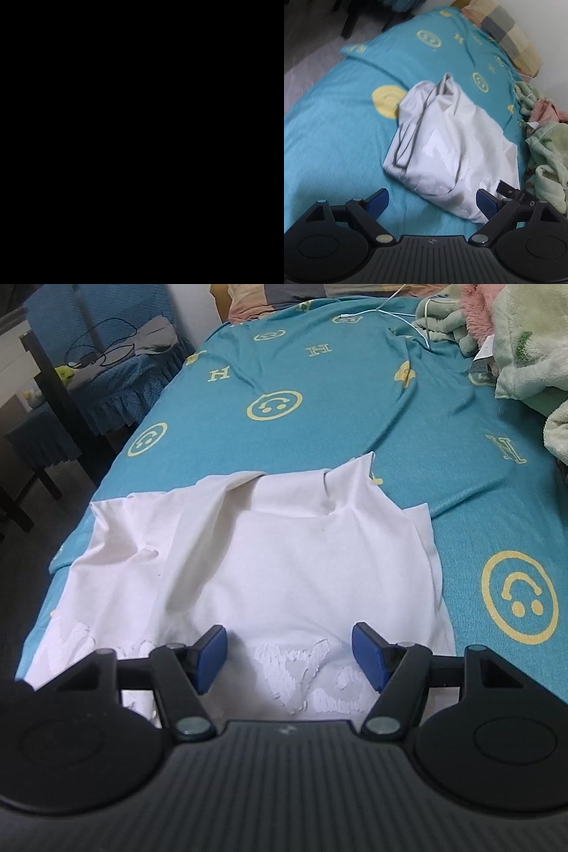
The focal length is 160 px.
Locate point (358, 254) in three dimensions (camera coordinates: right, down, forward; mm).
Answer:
(-26, 40, 45)

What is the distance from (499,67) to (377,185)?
31.26 inches

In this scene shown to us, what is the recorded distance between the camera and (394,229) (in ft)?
0.59

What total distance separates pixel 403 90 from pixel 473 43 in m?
0.54

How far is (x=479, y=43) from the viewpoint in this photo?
65.7 cm

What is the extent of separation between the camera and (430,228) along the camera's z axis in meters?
0.21

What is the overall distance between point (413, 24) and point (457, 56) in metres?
0.18

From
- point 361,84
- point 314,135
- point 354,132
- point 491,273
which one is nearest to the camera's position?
point 491,273

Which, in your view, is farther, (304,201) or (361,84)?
(361,84)

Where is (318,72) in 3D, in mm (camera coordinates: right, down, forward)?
(-493, -324, 578)

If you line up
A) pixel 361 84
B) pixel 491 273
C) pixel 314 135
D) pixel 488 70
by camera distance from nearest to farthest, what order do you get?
1. pixel 491 273
2. pixel 314 135
3. pixel 361 84
4. pixel 488 70

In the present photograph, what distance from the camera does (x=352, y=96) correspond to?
0.688 feet

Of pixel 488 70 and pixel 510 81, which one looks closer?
pixel 488 70

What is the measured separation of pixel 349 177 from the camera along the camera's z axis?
172mm

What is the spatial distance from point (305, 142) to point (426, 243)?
182 mm

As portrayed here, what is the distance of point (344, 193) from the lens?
0.532ft

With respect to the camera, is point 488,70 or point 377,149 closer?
point 377,149

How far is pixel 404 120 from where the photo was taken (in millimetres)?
231

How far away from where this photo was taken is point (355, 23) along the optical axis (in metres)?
0.66

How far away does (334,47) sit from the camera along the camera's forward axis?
0.66 m

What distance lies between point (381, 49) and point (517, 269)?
0.36 m

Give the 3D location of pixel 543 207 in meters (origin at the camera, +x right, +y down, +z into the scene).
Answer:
(0.070, 0.038, 0.072)

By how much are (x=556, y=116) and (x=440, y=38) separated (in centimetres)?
63.3
